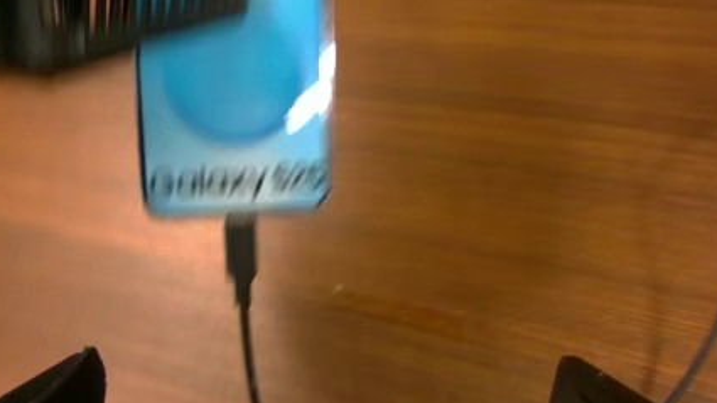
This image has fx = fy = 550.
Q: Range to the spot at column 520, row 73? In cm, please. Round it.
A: Roughly 39 centimetres.
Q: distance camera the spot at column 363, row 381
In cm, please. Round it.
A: Roughly 35 centimetres.
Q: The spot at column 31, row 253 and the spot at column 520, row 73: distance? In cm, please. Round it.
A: Roughly 41 centimetres.
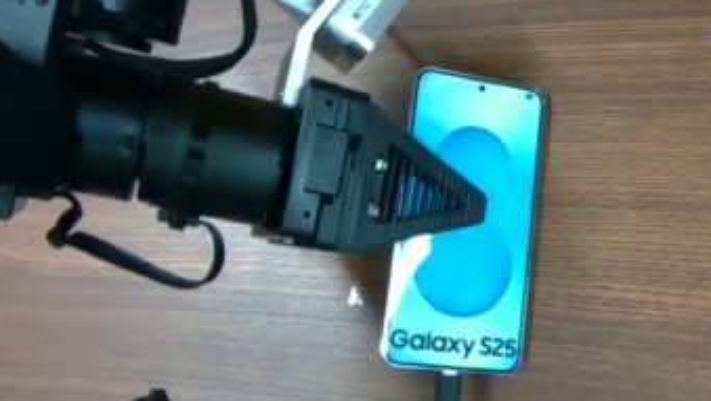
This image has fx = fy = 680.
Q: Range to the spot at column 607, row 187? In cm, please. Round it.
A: Roughly 33 centimetres.
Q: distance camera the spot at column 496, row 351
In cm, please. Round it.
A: Roughly 33 centimetres.
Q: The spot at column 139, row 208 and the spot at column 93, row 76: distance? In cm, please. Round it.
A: Roughly 19 centimetres.
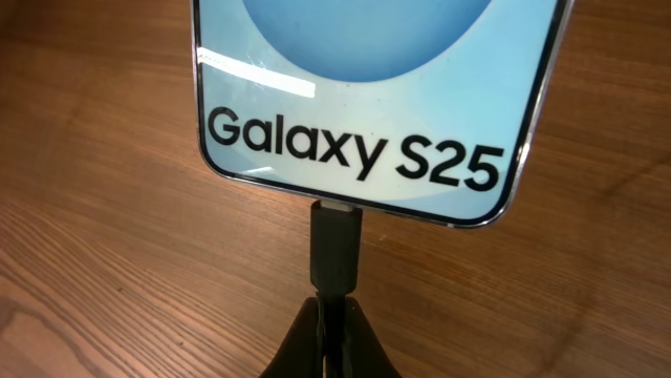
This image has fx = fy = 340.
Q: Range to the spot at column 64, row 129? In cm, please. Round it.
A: Roughly 48 centimetres.
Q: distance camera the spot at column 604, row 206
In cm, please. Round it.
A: Roughly 29 centimetres.
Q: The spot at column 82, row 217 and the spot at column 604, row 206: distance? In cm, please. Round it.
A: Roughly 57 centimetres.
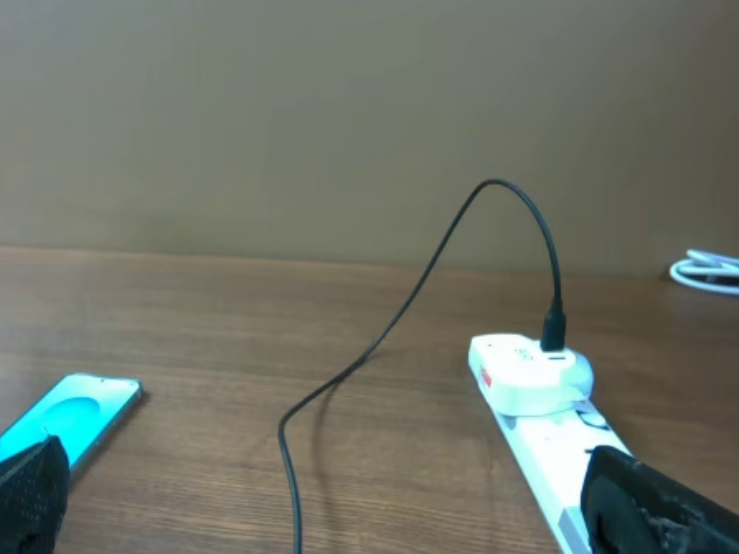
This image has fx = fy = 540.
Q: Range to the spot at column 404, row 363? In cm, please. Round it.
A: Roughly 46 centimetres.
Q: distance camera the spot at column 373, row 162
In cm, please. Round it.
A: Roughly 60 centimetres.
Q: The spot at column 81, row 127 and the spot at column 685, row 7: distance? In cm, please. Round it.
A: Roughly 65 centimetres.
